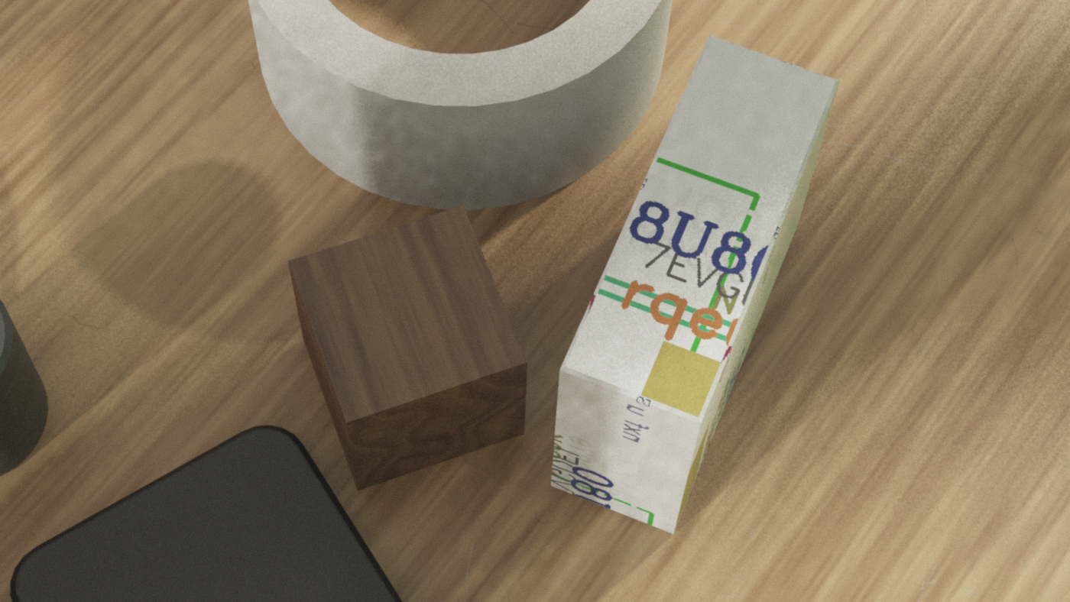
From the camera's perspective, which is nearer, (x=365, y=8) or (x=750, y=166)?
(x=750, y=166)

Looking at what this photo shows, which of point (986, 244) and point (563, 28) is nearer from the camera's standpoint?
point (563, 28)

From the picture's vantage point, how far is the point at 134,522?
1.456 ft

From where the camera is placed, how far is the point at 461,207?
443mm

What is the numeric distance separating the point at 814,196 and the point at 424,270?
0.360 ft

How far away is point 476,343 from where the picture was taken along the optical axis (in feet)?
1.41

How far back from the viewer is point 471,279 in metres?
0.44

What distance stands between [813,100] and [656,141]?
0.253ft

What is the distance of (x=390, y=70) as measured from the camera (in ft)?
1.48

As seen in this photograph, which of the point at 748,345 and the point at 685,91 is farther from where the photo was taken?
the point at 748,345

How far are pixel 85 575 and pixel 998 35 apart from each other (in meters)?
0.26

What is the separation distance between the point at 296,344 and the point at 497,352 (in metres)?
0.07

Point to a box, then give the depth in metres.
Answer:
(688, 283), 0.407 metres

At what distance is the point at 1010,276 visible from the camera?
0.48 meters

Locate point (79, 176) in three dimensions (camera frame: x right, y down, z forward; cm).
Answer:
(-11.1, -3.0, 49.1)

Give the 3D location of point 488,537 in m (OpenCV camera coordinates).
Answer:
(-0.010, 0.053, 0.453)

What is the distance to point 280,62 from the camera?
468mm

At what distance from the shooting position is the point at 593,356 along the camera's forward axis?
40.0 centimetres
